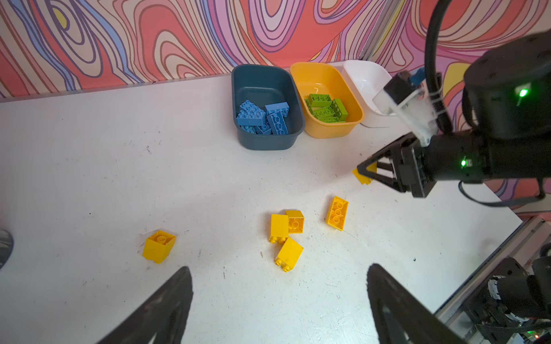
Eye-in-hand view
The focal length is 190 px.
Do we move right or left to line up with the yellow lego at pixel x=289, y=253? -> Right
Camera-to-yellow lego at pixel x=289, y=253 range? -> ~12.9 inches
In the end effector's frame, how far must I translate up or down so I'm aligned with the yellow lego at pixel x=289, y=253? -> Down: 7.0 inches
